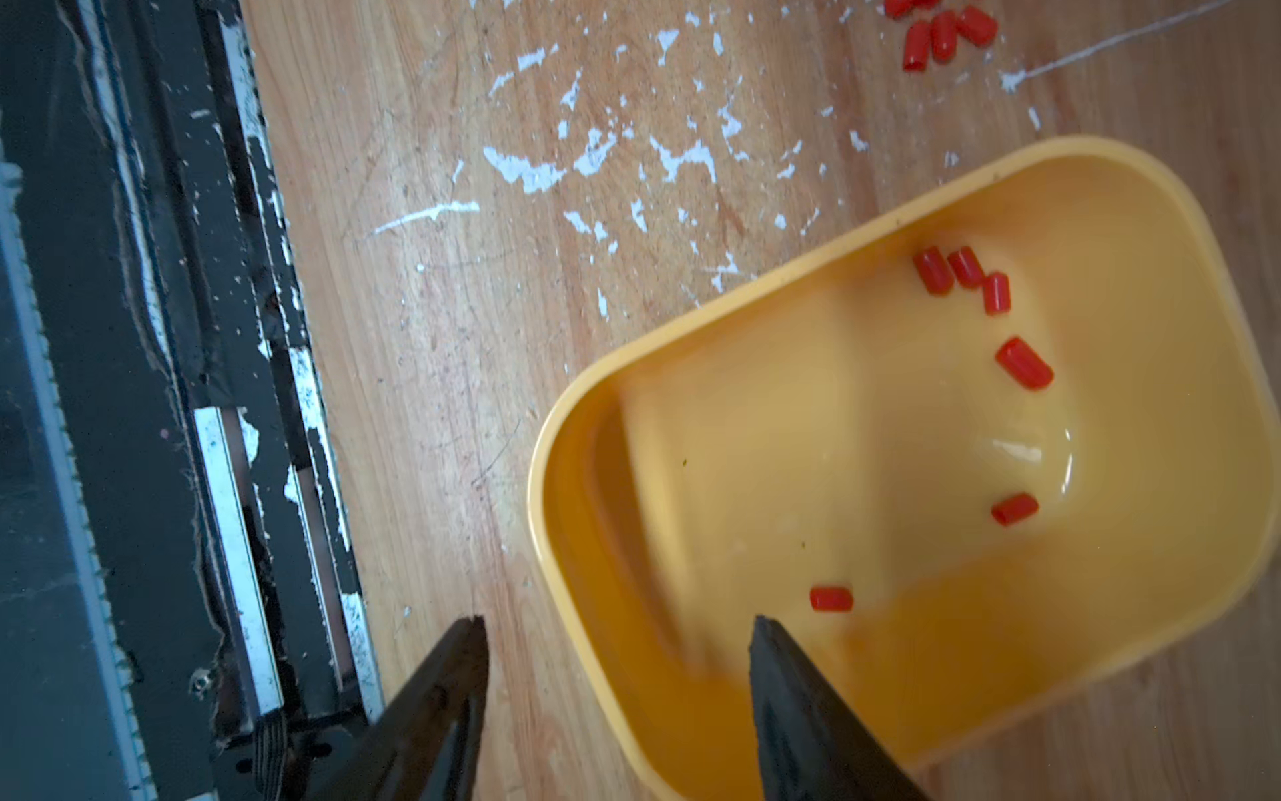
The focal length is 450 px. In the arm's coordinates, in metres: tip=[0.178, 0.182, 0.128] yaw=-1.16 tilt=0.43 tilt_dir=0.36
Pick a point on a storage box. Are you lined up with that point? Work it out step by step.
Storage box: pixel (798, 451)
Spot straight below the gripper: (626, 500)
Error right in the image ≈ 0.082 m
Error up in the image ≈ 0.022 m
Image right, in the arm's axes = (cos(yaw), sin(yaw)) = (cos(-1.16), sin(-1.16)) = (0.399, -0.917)
Image up, in the arm's axes = (-sin(yaw), cos(yaw)) = (0.917, 0.399)
Move = error right · image right + error up · image up = 0.082 · (0.399, -0.917) + 0.022 · (0.917, 0.399) = (0.053, -0.066) m
Goal = tip + move = (0.178, 0.182) + (0.053, -0.066) = (0.231, 0.116) m
Length of the move = √(0.053² + (-0.066)²) = 0.085 m
Lined up (within 0.02 m)? 0.085 ≥ 0.02, so no
